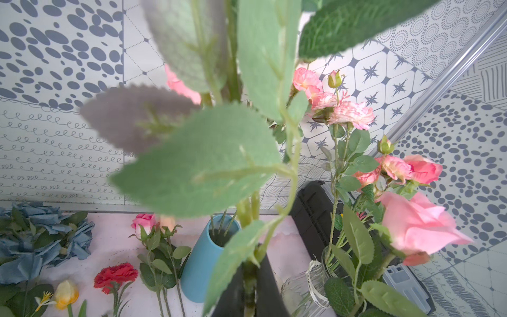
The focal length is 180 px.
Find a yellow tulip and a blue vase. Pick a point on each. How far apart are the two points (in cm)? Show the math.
Yellow tulip: at (66, 296), depth ≈ 33.0 cm
Blue vase: at (203, 258), depth ≈ 33.7 cm
Difference in the image plane ≈ 26.2 cm
Depth difference = 33.7 - 33.0 = 0.7 cm
Distance = √(difference in the image plane² + depth difference²) = √(26.2² + 0.7²) = 26.2 cm
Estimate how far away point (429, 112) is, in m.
0.561
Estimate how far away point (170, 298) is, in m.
0.404
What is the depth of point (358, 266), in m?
0.195
